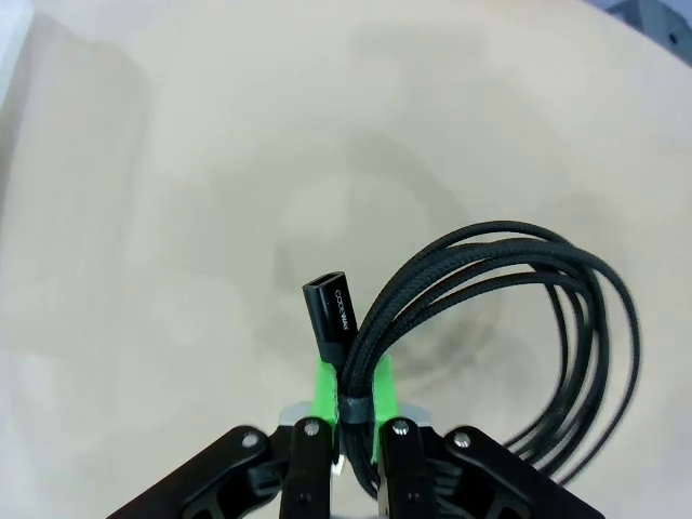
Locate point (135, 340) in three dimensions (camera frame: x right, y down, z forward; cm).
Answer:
(-13.2, 4.5, 21.8)

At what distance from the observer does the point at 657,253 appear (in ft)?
0.714

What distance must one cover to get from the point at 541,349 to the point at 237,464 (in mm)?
200

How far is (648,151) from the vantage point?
20.9 centimetres

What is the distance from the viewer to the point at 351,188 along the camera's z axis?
0.210 meters

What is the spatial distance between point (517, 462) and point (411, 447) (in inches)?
1.16

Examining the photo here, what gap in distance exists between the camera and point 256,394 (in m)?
0.223

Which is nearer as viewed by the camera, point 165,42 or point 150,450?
point 165,42

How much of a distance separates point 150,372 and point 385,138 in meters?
0.199

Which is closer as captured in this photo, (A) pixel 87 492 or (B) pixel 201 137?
(B) pixel 201 137

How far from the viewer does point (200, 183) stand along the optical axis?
0.208 metres

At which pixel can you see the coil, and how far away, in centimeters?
(508,314), 22.0 centimeters

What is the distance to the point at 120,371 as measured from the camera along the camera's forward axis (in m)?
0.220

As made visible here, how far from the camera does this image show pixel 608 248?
0.710ft

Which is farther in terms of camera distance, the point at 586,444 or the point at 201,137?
the point at 586,444

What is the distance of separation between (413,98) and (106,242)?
20.2cm

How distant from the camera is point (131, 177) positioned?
0.206m

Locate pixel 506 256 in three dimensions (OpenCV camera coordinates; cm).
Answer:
(5.6, -0.4, 13.2)
